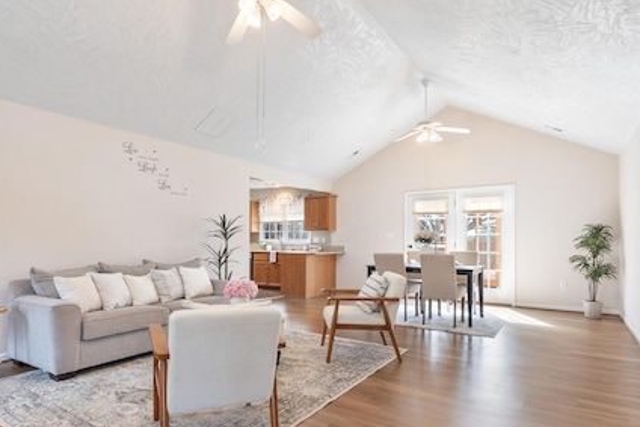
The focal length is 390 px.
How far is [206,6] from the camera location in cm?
346

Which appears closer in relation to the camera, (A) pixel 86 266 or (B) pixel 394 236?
(A) pixel 86 266

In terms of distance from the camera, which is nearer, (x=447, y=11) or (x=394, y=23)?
(x=447, y=11)

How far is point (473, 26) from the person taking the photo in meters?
3.40

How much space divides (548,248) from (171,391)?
6.30 metres

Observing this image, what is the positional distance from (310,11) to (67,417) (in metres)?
3.85

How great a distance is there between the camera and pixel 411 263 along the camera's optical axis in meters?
5.56

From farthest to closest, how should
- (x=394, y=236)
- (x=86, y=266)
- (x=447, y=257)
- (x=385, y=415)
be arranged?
(x=394, y=236) → (x=447, y=257) → (x=86, y=266) → (x=385, y=415)

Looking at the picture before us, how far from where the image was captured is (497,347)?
3.93 metres

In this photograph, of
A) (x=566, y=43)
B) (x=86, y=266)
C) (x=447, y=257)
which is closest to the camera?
(x=566, y=43)

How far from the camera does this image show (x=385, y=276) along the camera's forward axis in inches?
146

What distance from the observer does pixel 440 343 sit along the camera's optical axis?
407cm

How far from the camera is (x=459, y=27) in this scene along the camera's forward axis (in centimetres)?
353

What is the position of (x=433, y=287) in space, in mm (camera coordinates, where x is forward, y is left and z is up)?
(4734, -1388, -927)

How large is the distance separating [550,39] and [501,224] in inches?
160

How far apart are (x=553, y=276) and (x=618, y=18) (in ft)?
15.2

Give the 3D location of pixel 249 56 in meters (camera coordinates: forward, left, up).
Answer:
(4.20, 0.75, 1.64)

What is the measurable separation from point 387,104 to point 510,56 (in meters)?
2.69

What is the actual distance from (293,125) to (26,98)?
3173mm

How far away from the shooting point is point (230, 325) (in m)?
1.70

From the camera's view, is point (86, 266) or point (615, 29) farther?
point (86, 266)

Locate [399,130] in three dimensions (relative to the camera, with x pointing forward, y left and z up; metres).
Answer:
(7.40, -1.45, 1.50)

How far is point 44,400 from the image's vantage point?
244 centimetres
